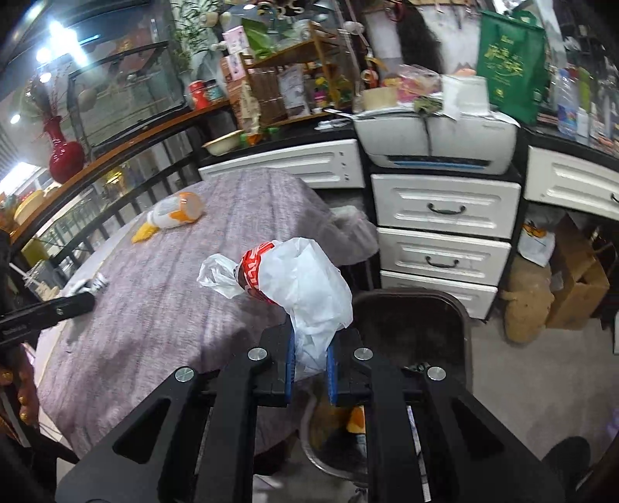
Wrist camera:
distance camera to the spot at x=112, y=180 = 1.076 metres.
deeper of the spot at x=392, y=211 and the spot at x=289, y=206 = The spot at x=392, y=211.
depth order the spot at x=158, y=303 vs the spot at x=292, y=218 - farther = The spot at x=292, y=218.
